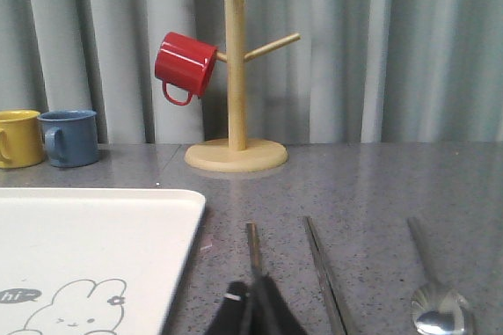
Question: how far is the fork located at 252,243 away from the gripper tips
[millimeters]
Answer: 256 mm away.

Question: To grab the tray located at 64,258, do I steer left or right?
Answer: For the tray located at 64,258, it's left.

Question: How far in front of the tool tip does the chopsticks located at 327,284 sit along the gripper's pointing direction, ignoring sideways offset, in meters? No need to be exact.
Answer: About 0.17 m along the axis.

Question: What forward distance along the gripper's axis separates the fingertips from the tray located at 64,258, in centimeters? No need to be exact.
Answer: About 21 cm, forward only.

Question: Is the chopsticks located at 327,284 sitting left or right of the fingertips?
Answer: Right!

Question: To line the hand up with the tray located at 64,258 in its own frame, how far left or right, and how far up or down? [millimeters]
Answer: To line the gripper up with the tray located at 64,258 in its own frame, it should move 151 mm to the left and 102 mm down.

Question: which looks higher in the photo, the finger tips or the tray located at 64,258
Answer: The tray located at 64,258 is higher in the photo.

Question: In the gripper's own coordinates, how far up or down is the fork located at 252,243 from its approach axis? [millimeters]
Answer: The up/down offset of the fork located at 252,243 from the tool axis, in the end effector's frame, is 100 mm down.

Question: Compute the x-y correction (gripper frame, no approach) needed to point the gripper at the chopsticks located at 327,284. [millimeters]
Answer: Move 54 mm to the right and 97 mm down.

